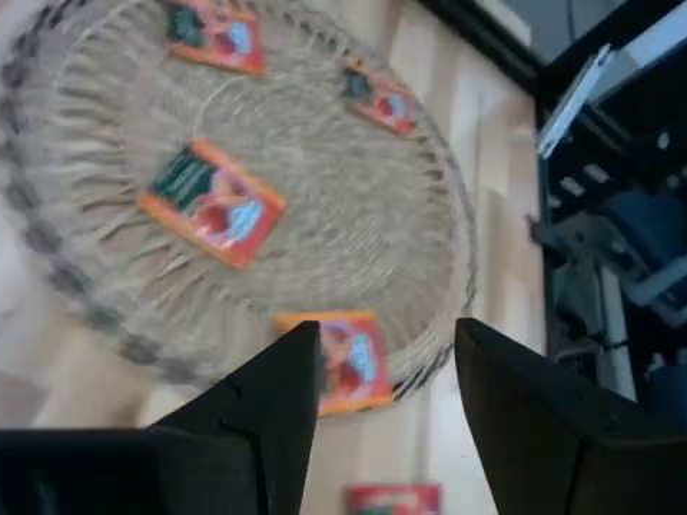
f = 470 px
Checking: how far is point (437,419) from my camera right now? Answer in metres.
0.340 m

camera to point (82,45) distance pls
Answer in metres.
0.302 m

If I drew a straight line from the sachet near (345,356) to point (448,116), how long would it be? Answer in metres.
0.329 m

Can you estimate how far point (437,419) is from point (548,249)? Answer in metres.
0.274 m

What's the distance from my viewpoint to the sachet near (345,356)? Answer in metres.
0.308 m

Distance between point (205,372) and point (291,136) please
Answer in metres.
0.197 m

